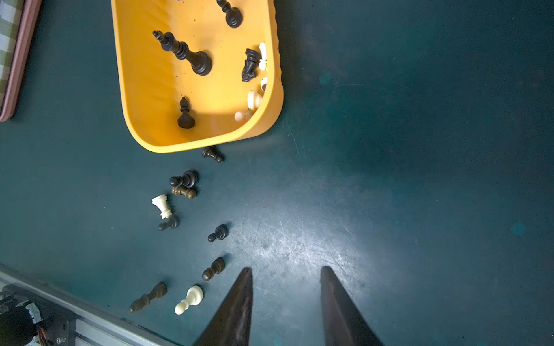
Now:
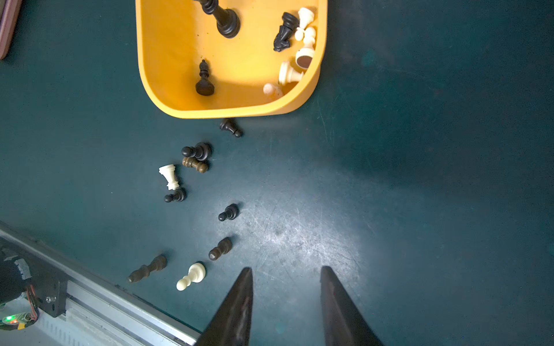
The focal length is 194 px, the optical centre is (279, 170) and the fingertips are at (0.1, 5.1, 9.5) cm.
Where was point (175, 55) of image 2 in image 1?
[156, 97]
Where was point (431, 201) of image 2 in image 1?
[399, 198]
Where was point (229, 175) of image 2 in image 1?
[216, 198]
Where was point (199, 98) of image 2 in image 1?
[182, 131]
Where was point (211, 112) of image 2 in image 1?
[191, 143]
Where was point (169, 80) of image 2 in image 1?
[152, 120]
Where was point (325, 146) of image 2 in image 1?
[298, 159]
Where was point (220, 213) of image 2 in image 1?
[210, 234]
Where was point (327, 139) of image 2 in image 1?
[299, 153]
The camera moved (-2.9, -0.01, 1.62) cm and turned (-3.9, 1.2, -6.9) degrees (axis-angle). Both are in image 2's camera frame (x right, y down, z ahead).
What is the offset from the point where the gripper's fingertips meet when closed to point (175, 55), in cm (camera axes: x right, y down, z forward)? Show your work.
Same point in image 1: (156, 97)
Lens distortion: small
Without the rotation = (156, 97) rotated by (3.9, -1.2, 6.9) degrees = (157, 65)
Disparity in x = 157 − 175 = -18 px
Pixels from centre = 157 − 279 = -122 px
Depth = (focal length × move right − pixels from centre × move ahead) ÷ disparity = (194 × (-2.9) − (-122) × 1.62) ÷ (-18) = (-562.6 − (-197.64)) ÷ (-18) = -364.96 ÷ (-18) = 20.3 cm
Right of the camera ≈ -10.9 cm
Down from the camera ≈ -11.2 cm
From the fingertips = (right, down, depth) − fingertips = (-10.9, -11.2, 20.3) − (0.1, 5.1, 9.5) = (-11.0, -16.3, 10.8) cm
Would closing now pinch that exact spot? no
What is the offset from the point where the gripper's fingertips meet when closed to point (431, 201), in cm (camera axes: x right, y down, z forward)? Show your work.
Same point in image 1: (399, 198)
Lens distortion: small
Without the rotation = (399, 198) rotated by (3.9, -1.2, 6.9) degrees = (389, 198)
Disparity in x = 389 − 431 = -42 px
Pixels from centre = 389 − 279 = 110 px
Depth = (focal length × move right − pixels from centre × move ahead) ÷ disparity = (194 × (-2.9) − 110 × 1.62) ÷ (-42) = (-562.6 − 178.2) ÷ (-42) = -740.8 ÷ (-42) = 17.6 cm
Right of the camera = (x − centre x) × depth ÷ focal length = (431 − 279) × 17.6 ÷ 194 = 13.8 cm
Down from the camera = (y − centre y) × depth ÷ focal length = (201 − 170) × 17.6 ÷ 194 = 2.8 cm
From the fingertips = (right, down, depth) − fingertips = (13.8, 2.8, 17.6) − (0.1, 5.1, 9.5) = (13.7, -2.3, 8.1) cm
Would closing now pinch that exact spot? no
